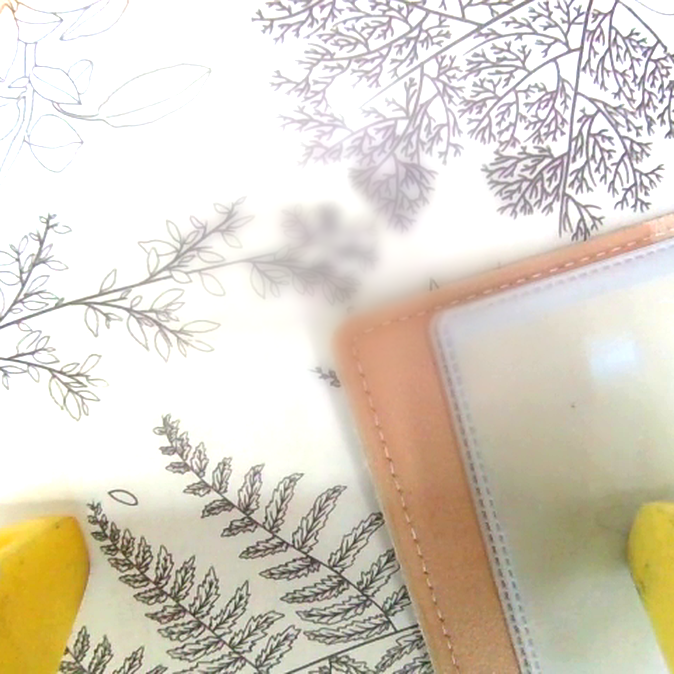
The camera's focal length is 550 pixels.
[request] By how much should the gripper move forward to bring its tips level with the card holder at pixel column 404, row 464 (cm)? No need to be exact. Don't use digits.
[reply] One centimetre.
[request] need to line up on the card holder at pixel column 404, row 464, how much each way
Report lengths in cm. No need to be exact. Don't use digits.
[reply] One centimetre to the right, one centimetre up.
